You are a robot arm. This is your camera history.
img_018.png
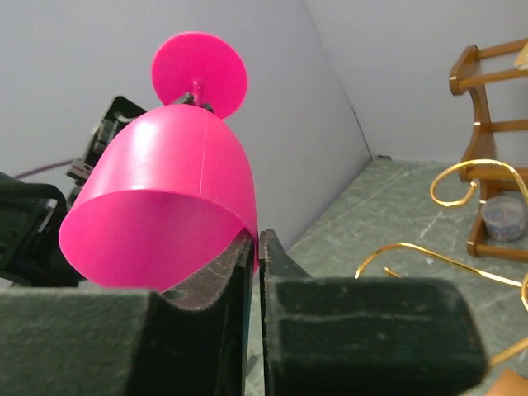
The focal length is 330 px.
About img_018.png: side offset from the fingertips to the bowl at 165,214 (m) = left: 0.044
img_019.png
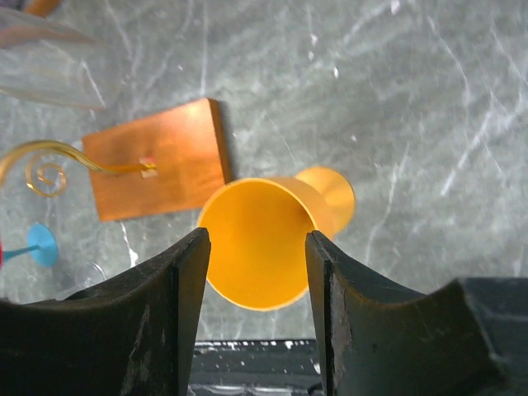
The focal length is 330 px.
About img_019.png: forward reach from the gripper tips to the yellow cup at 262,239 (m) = 0.049
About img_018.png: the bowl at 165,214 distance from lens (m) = 0.144
